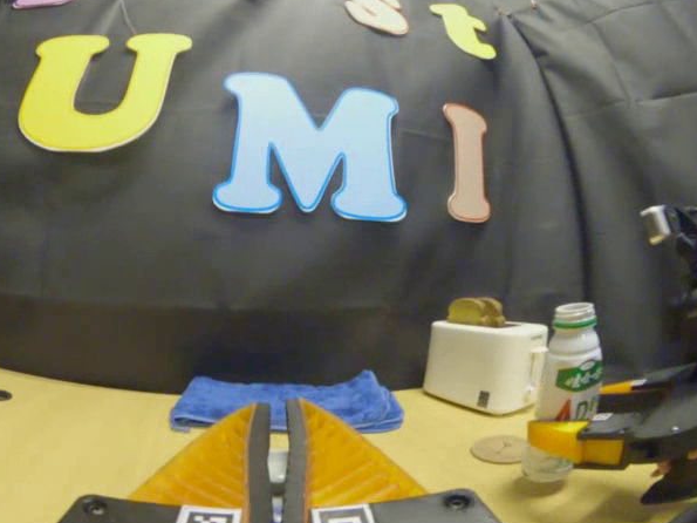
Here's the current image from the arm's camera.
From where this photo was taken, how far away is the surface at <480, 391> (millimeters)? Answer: 595 mm
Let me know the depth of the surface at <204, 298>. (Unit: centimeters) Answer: 61.6 cm
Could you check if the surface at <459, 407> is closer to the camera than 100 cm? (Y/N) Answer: Y
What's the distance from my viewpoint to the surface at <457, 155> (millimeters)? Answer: 847 mm
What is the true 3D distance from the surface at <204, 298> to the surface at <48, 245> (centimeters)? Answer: 31.7 cm
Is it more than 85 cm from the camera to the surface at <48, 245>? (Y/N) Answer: N
